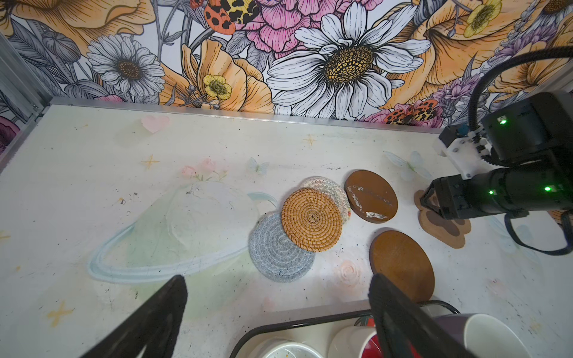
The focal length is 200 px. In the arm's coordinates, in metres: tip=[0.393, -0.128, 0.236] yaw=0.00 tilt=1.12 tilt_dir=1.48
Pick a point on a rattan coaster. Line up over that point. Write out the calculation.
Rattan coaster: at (311, 217)
Spot straight below the gripper: (247, 318)
Gap right in the picture ≈ 0.098 m
Gap up in the picture ≈ 0.138 m
Picture right, in the arm's axes = (cos(yaw), sin(yaw)) = (cos(0.00), sin(0.00)) = (1.000, 0.000)
Picture up, in the arm's axes = (-sin(yaw), cos(yaw)) = (0.000, 1.000)
Move = gap right × picture right + gap up × picture up = 0.098 × (1.000, 0.000) + 0.138 × (0.000, 1.000) = (0.098, 0.138) m
Goal = tip + move = (0.393, -0.128) + (0.098, 0.138) = (0.491, 0.010) m
Distance to move = √(0.098² + 0.138²) = 0.169 m
Lined up before moving (within 0.02 m)? 0.169 ≥ 0.02, so no
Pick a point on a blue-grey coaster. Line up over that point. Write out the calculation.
Blue-grey coaster: at (279, 259)
Spot straight below the gripper: (247, 318)
Gap right in the picture ≈ 0.042 m
Gap up in the picture ≈ 0.072 m
Picture right, in the arm's axes = (cos(yaw), sin(yaw)) = (cos(0.00), sin(0.00)) = (1.000, 0.000)
Picture up, in the arm's axes = (-sin(yaw), cos(yaw)) = (0.000, 1.000)
Move = gap right × picture right + gap up × picture up = 0.042 × (1.000, 0.000) + 0.072 × (0.000, 1.000) = (0.042, 0.072) m
Goal = tip + move = (0.393, -0.128) + (0.042, 0.072) = (0.435, -0.056) m
Distance to move = √(0.042² + 0.072²) = 0.083 m
Lined up before moving (within 0.02 m)? 0.083 ≥ 0.02, so no
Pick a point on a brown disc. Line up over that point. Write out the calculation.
Brown disc: at (398, 259)
Spot straight below the gripper: (247, 318)
Gap right in the picture ≈ 0.249 m
Gap up in the picture ≈ 0.078 m
Picture right, in the arm's axes = (cos(yaw), sin(yaw)) = (cos(0.00), sin(0.00)) = (1.000, 0.000)
Picture up, in the arm's axes = (-sin(yaw), cos(yaw)) = (0.000, 1.000)
Move = gap right × picture right + gap up × picture up = 0.249 × (1.000, 0.000) + 0.078 × (0.000, 1.000) = (0.249, 0.078) m
Goal = tip + move = (0.393, -0.128) + (0.249, 0.078) = (0.642, -0.050) m
Distance to move = √(0.249² + 0.078²) = 0.261 m
Lined up before moving (within 0.02 m)? 0.261 ≥ 0.02, so no
